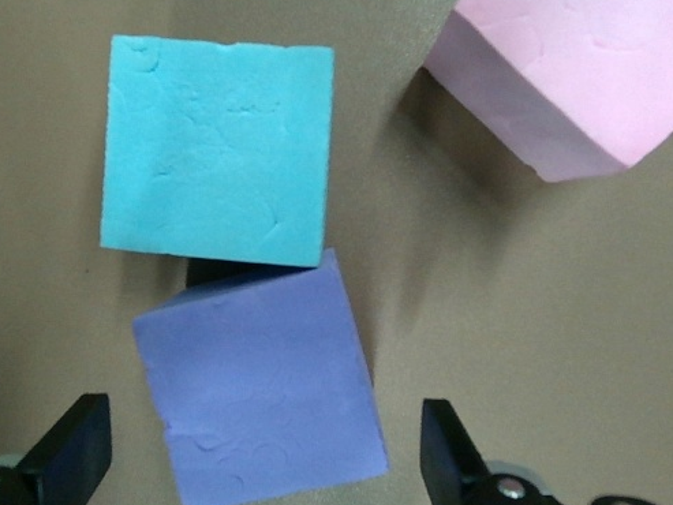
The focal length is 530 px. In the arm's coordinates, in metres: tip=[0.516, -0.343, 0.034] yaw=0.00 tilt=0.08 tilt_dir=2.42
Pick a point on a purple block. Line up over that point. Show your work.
Purple block: at (262, 391)
Spot straight below the gripper: (267, 425)
Offset right in the image ≈ 0.001 m
Offset up in the image ≈ 0.018 m
Image right, in the arm's axes = (cos(yaw), sin(yaw)) = (cos(0.00), sin(0.00)) = (1.000, 0.000)
Image up, in the arm's axes = (-sin(yaw), cos(yaw)) = (0.000, 1.000)
Move = offset right * image right + offset up * image up = 0.001 * (1.000, 0.000) + 0.018 * (0.000, 1.000) = (0.001, 0.018) m
New position = tip + move = (0.516, -0.343) + (0.001, 0.018) = (0.517, -0.325) m
Distance to move = sqrt(0.001^2 + 0.018^2) = 0.018 m
Lined up to begin with (within 0.02 m)? 0.018 < 0.02, so yes
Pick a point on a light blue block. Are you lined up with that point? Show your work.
Light blue block: at (217, 152)
Spot straight below the gripper: (267, 425)
Offset right in the image ≈ -0.009 m
Offset up in the image ≈ 0.083 m
Image right, in the arm's axes = (cos(yaw), sin(yaw)) = (cos(0.00), sin(0.00)) = (1.000, 0.000)
Image up, in the arm's axes = (-sin(yaw), cos(yaw)) = (0.000, 1.000)
Move = offset right * image right + offset up * image up = -0.009 * (1.000, 0.000) + 0.083 * (0.000, 1.000) = (-0.009, 0.083) m
New position = tip + move = (0.516, -0.343) + (-0.009, 0.083) = (0.507, -0.260) m
Distance to move = sqrt((-0.009)^2 + 0.083^2) = 0.083 m
Lined up (within 0.02 m)? 0.083 >= 0.02, so no
